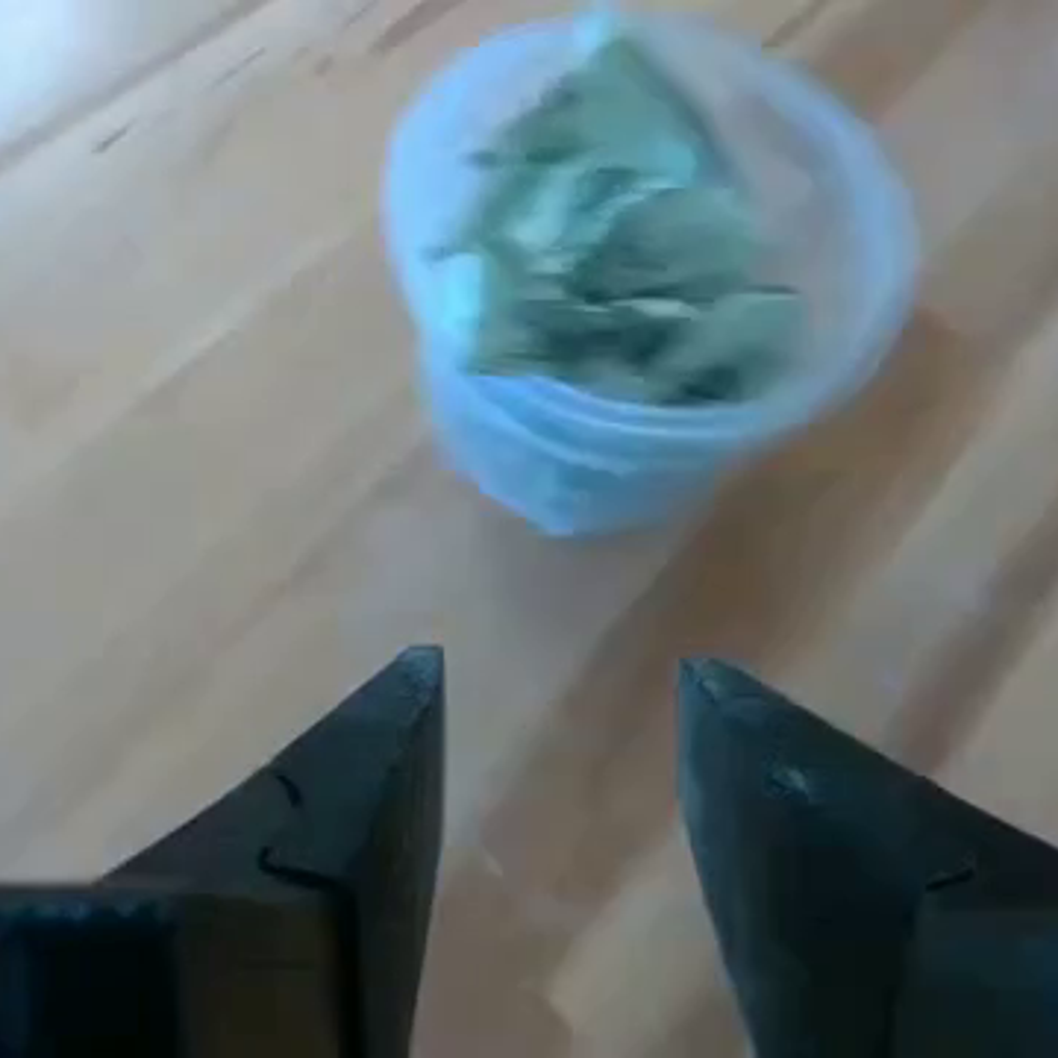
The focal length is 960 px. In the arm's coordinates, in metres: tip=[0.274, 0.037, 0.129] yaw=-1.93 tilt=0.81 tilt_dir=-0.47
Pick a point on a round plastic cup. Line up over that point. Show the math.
Round plastic cup: at (601, 465)
Going straight down, the gripper lands at: (465, 860)
Offset right in the image ≈ 0.019 m
Offset up in the image ≈ 0.066 m
Image right, in the arm's axes = (cos(yaw), sin(yaw)) = (cos(-1.93), sin(-1.93)) = (-0.352, -0.936)
Image up, in the arm's axes = (-sin(yaw), cos(yaw)) = (0.936, -0.352)
Move = offset right × image right + offset up × image up = 0.019 × (-0.352, -0.936) + 0.066 × (0.936, -0.352) = (0.055, -0.041) m
New position = tip + move = (0.274, 0.037) + (0.055, -0.041) = (0.329, -0.004) m
Distance to move = √(0.055² + (-0.041)²) = 0.069 m
Lined up before moving (within 0.02 m)? 0.069 ≥ 0.02, so no
